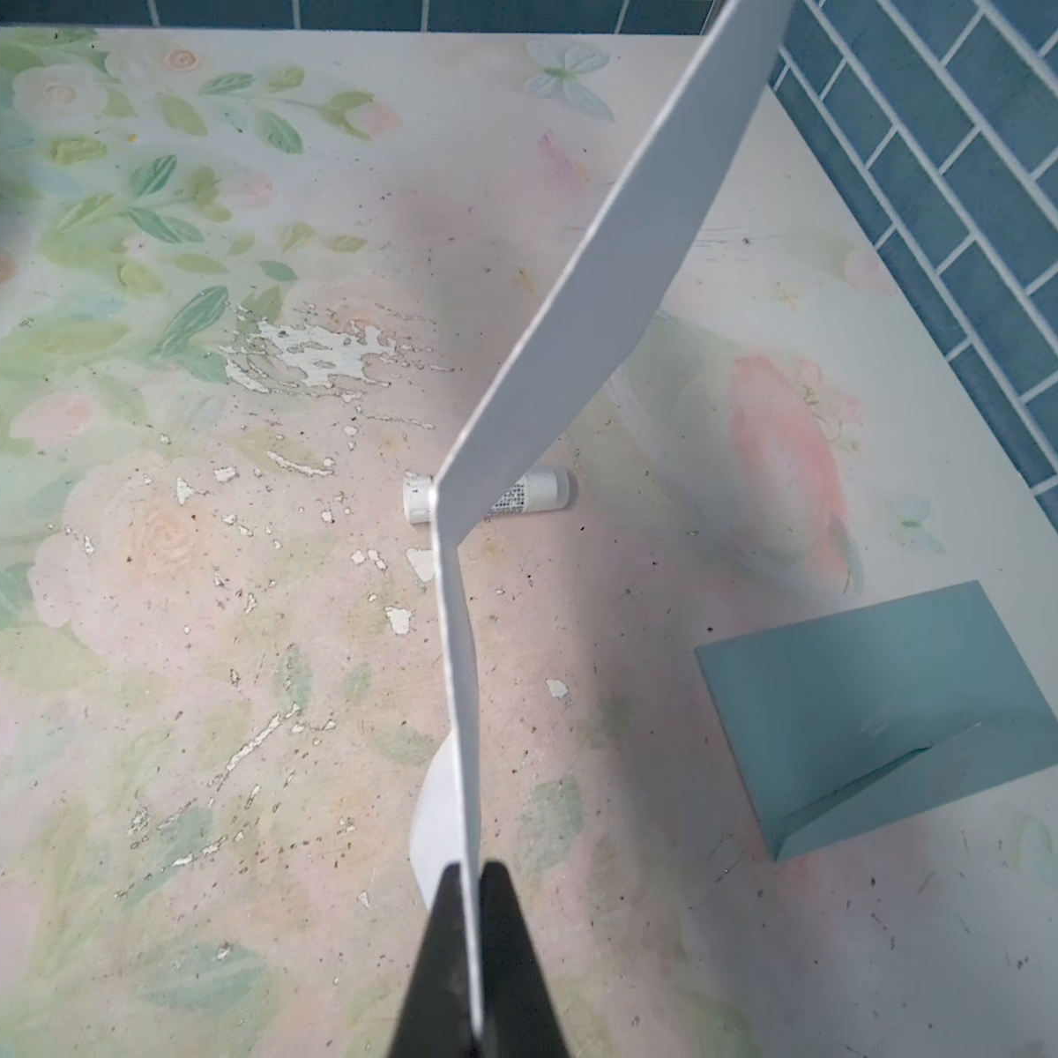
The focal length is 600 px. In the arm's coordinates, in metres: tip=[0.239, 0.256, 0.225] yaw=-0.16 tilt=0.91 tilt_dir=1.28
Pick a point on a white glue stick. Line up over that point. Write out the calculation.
White glue stick: at (543, 487)
Going straight down, the gripper lands at: (385, 866)
Error right in the picture: about 0.083 m
Error up in the picture: about 0.189 m
Picture right, in the arm's axes = (cos(yaw), sin(yaw)) = (cos(-0.16), sin(-0.16)) = (0.987, -0.159)
Picture up, in the arm's axes = (-sin(yaw), cos(yaw)) = (0.159, 0.987)
Move = error right * picture right + error up * picture up = 0.083 * (0.987, -0.159) + 0.189 * (0.159, 0.987) = (0.112, 0.173) m
Target = tip + move = (0.239, 0.256) + (0.112, 0.173) = (0.351, 0.429) m
Length of the move = sqrt(0.112^2 + 0.173^2) = 0.206 m
Lined up to begin with (within 0.02 m)? 0.206 >= 0.02, so no
